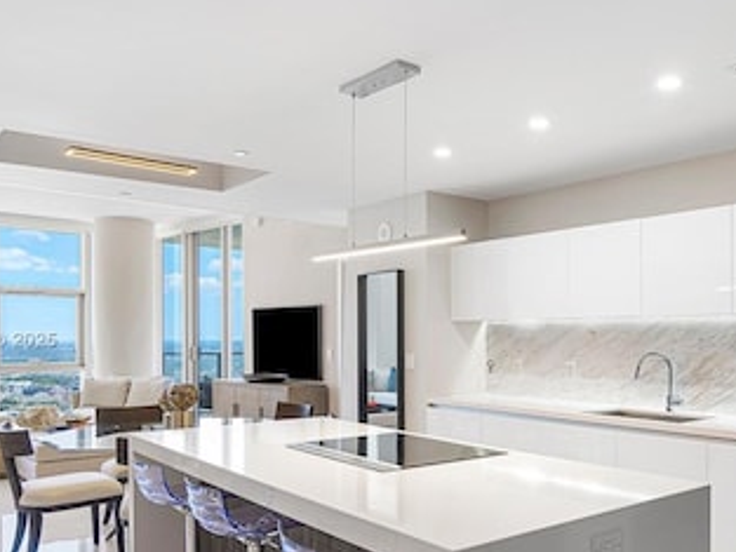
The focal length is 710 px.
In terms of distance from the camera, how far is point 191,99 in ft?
12.3

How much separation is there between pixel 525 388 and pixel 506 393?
209mm

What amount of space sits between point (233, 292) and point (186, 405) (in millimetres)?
5180

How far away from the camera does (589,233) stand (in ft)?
14.7

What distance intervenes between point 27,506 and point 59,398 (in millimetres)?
5875

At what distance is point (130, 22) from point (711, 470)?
3.23m

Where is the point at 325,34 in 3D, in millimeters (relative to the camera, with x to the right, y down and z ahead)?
(-133, -896, 2852)

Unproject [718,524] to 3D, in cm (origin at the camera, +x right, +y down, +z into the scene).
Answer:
(178, 127, 329)

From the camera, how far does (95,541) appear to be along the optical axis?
4900 millimetres

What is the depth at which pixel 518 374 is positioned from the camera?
17.9 feet

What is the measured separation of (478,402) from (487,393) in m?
0.60

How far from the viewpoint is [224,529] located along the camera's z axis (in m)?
2.71

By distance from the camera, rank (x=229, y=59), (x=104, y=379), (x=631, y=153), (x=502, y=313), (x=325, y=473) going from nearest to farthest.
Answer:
(x=325, y=473) < (x=229, y=59) < (x=631, y=153) < (x=502, y=313) < (x=104, y=379)

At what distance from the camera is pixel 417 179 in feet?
16.9

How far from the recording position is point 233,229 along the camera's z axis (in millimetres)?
10394

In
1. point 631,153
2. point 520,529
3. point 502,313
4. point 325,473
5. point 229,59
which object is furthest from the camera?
point 502,313

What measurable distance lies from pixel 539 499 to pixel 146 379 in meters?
7.57

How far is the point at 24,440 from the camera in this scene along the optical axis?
454 cm

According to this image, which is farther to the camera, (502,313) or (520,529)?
(502,313)

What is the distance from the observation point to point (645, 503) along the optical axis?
1.93 meters

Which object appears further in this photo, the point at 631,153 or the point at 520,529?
the point at 631,153

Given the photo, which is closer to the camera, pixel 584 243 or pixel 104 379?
pixel 584 243

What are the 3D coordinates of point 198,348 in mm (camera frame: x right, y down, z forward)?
(-2319, 1078, 10794)
